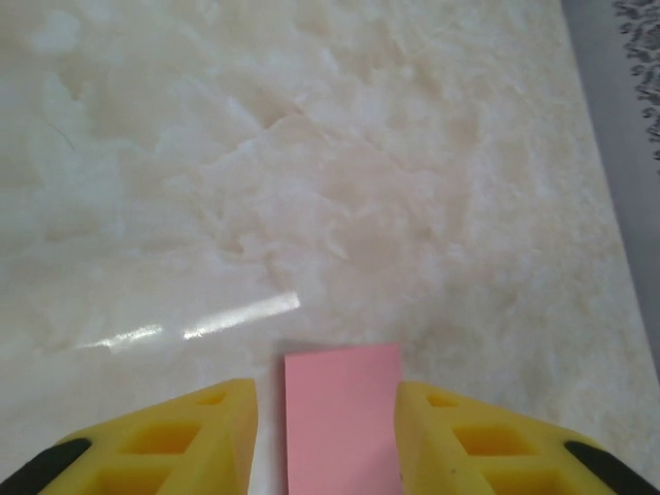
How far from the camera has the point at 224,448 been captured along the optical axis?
66 millimetres

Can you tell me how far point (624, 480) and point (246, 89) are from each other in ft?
0.757

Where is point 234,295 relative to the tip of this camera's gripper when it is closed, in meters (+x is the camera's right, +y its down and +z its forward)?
(-0.046, -0.012, 0.113)

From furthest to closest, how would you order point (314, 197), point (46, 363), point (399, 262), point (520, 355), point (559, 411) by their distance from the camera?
point (559, 411), point (520, 355), point (399, 262), point (314, 197), point (46, 363)

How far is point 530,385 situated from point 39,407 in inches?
13.92

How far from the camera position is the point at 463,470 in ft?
0.185

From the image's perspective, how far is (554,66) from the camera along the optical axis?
0.490 metres

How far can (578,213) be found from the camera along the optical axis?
0.462m

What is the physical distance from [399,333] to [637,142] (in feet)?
1.687

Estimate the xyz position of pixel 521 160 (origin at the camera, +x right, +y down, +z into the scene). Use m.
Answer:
(0.198, -0.091, 0.403)

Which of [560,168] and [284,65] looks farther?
[560,168]

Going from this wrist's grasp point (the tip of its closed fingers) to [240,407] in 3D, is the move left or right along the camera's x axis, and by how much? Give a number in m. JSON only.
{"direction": "left", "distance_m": 0.017}

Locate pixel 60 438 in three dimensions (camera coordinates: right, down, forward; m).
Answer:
(-0.102, 0.073, 0.156)

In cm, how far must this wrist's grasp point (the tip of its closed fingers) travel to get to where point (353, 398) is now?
15.6

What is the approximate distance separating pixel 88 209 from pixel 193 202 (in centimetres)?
4.7

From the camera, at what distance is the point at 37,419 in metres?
0.153

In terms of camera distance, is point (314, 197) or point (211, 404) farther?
point (314, 197)

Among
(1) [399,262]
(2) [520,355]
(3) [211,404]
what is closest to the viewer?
(3) [211,404]

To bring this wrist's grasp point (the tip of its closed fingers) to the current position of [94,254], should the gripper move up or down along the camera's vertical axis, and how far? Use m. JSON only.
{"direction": "up", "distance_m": 0.033}

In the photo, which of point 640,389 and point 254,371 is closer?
point 254,371

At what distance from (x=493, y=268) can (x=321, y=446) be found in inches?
8.35

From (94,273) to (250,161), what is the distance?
0.320ft

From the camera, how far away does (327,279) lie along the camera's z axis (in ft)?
0.795

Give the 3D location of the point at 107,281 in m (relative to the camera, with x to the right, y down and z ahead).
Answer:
(-0.093, 0.013, 0.174)

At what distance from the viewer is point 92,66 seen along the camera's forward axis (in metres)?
0.184

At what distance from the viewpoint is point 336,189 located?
0.257 metres

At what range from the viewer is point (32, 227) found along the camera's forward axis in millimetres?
161
